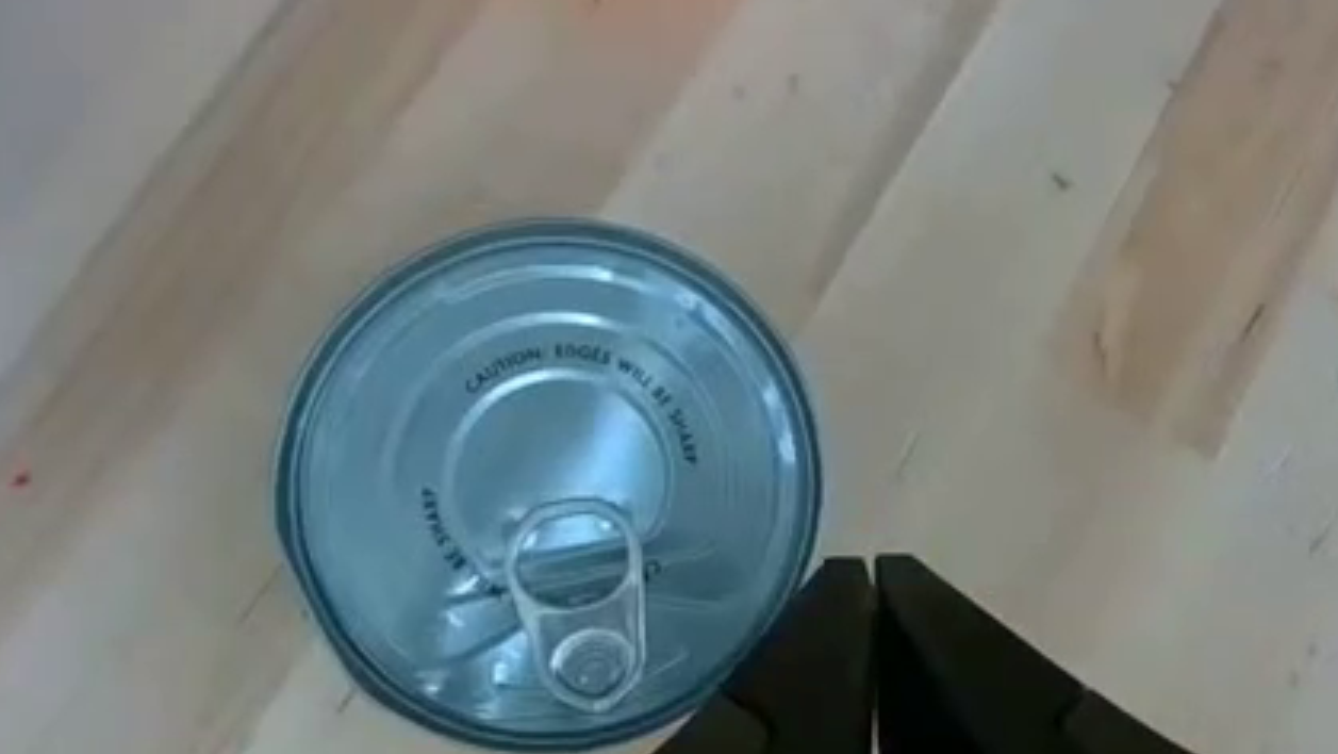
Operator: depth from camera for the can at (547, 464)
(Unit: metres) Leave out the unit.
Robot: 0.167
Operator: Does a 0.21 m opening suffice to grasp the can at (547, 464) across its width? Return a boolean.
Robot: True
